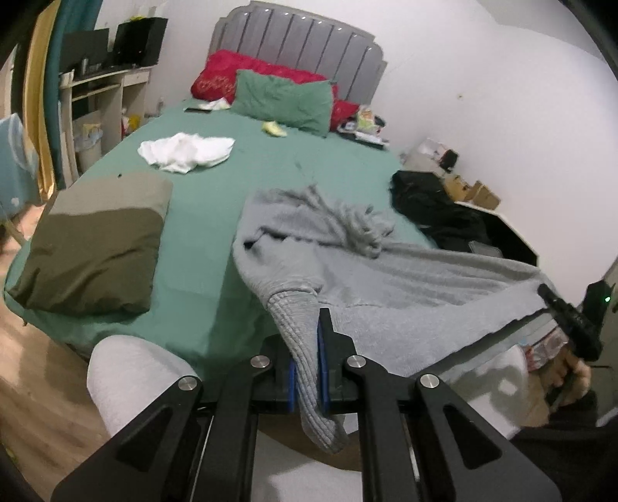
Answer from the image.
Q: Report the depth value at pixel (330, 92).
a) 473.2 cm b) 968.0 cm c) 231.3 cm d) 113.1 cm
A: d
Q: Next: pixel (168, 144) or pixel (483, 139), which is closer to the camera?
a) pixel (483, 139) b) pixel (168, 144)
A: b
Q: Figure out whether pixel (453, 90) or pixel (191, 226) is nearer the camera.
a) pixel (191, 226) b) pixel (453, 90)
A: a
Q: what is distance of pixel (266, 84) to the camera
a) 114.3 cm b) 249.8 cm
A: a
Q: what is distance of pixel (219, 145) to the camera
a) 39.0 cm b) 120.6 cm c) 68.6 cm d) 22.2 cm
A: c
